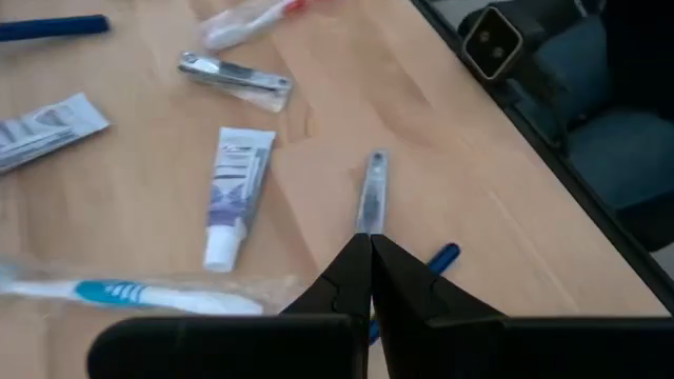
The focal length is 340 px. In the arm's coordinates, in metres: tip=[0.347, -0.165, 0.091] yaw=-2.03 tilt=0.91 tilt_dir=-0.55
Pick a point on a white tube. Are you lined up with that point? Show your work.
White tube: pixel (244, 145)
Where the gripper would land if lowered vertically: (339, 316)
Offset right in the image ≈ -0.064 m
Offset up in the image ≈ 0.102 m
Image right, in the arm's axes = (cos(yaw), sin(yaw)) = (cos(-2.03), sin(-2.03)) = (-0.443, -0.896)
Image up, in the arm's axes = (-sin(yaw), cos(yaw)) = (0.896, -0.443)
Move = offset right × image right + offset up × image up = -0.064 × (-0.443, -0.896) + 0.102 × (0.896, -0.443) = (0.120, 0.012) m
Target = tip + move = (0.347, -0.165) + (0.120, 0.012) = (0.467, -0.153) m
Length of the move = √(0.120² + 0.012²) = 0.121 m
Lined up (within 0.02 m)? 0.121 ≥ 0.02, so no
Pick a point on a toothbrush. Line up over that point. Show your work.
Toothbrush: pixel (103, 293)
Where the gripper would land if lowered vertically: (339, 316)
Offset right in the image ≈ -0.120 m
Offset up in the image ≈ 0.005 m
Image right, in the arm's axes = (cos(yaw), sin(yaw)) = (cos(-2.03), sin(-2.03)) = (-0.443, -0.896)
Image up, in the arm's axes = (-sin(yaw), cos(yaw)) = (0.896, -0.443)
Move = offset right × image right + offset up × image up = -0.120 × (-0.443, -0.896) + 0.005 × (0.896, -0.443) = (0.058, 0.105) m
Target = tip + move = (0.347, -0.165) + (0.058, 0.105) = (0.405, -0.060) m
Length of the move = √(0.058² + 0.105²) = 0.120 m
Lined up to begin with (within 0.02 m)? 0.120 ≥ 0.02, so no
